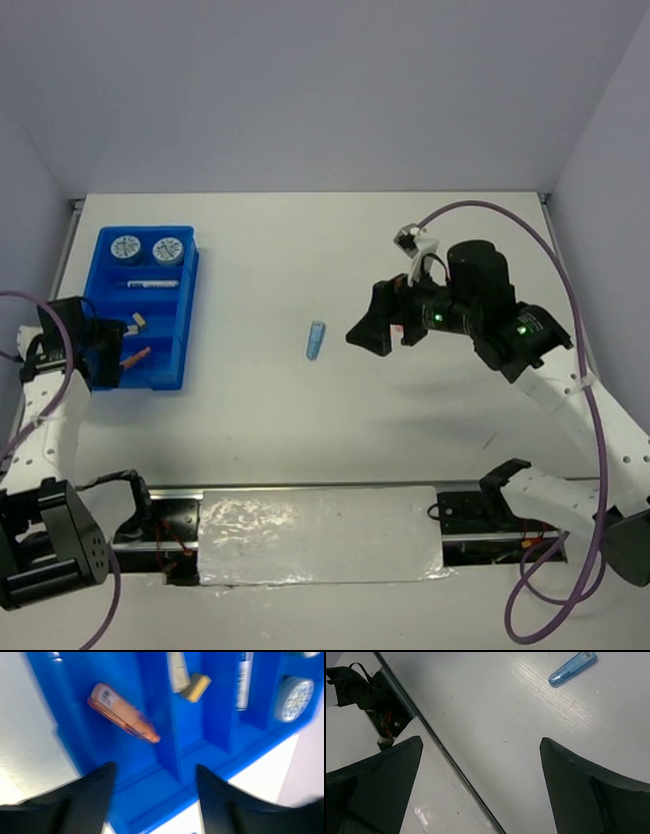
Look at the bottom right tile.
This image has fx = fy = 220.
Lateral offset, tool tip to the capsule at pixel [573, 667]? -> 14.5 cm to the right.
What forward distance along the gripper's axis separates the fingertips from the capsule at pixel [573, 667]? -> 21.2 cm.
